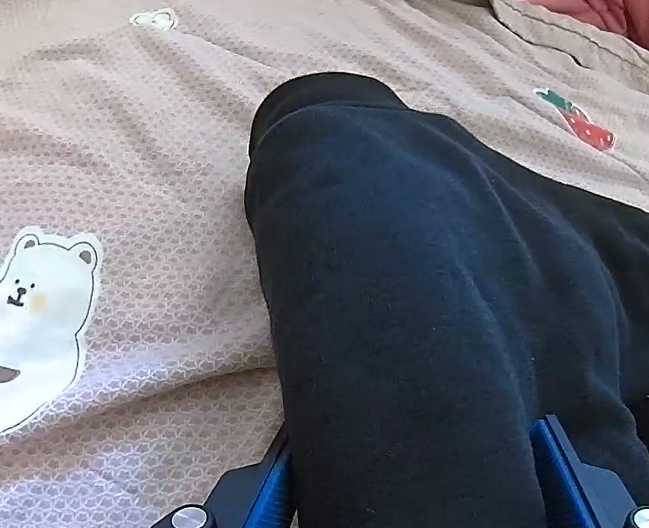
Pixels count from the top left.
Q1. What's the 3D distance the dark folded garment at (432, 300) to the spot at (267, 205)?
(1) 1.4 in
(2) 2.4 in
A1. 2

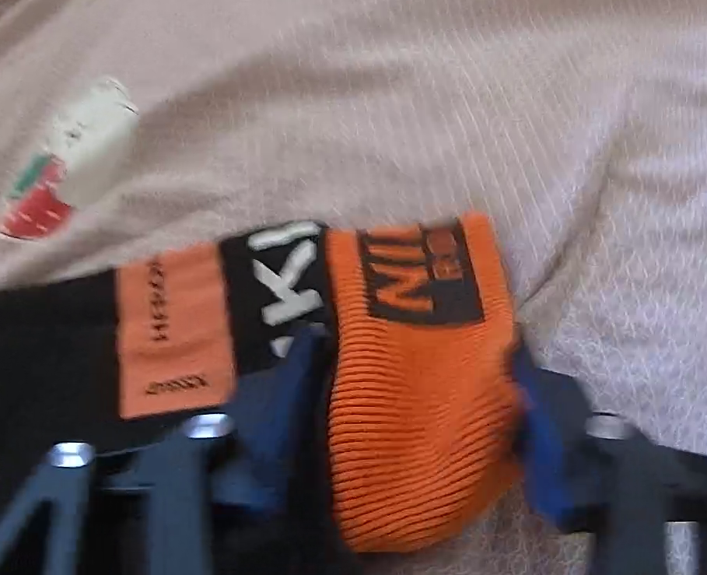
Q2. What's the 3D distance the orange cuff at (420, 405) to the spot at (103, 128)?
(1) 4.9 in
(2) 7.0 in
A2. 2

